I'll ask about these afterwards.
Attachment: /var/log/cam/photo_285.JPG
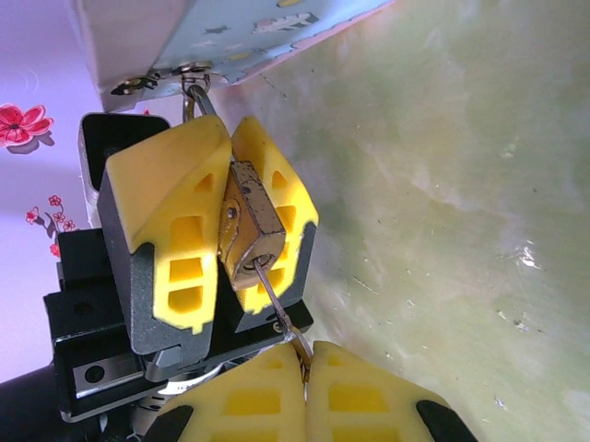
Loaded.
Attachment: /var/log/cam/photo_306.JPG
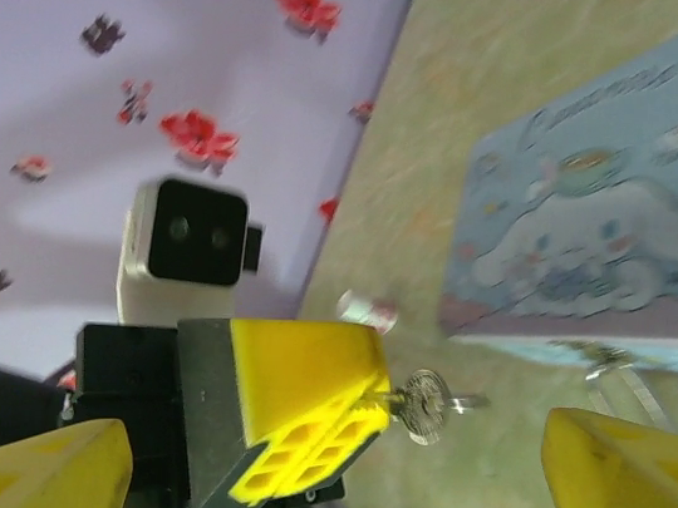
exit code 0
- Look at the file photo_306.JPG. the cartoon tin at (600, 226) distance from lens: 20.7 centimeters
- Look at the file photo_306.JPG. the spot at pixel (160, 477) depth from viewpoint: 15.8 centimeters
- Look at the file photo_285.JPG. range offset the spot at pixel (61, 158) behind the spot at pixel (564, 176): 58.9 centimeters
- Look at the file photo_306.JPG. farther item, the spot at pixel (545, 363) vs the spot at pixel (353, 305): the spot at pixel (353, 305)
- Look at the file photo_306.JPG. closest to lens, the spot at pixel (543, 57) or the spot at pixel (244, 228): the spot at pixel (244, 228)
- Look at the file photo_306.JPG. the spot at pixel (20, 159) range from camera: 65.1 centimeters
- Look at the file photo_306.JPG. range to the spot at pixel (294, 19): 76.5 centimeters
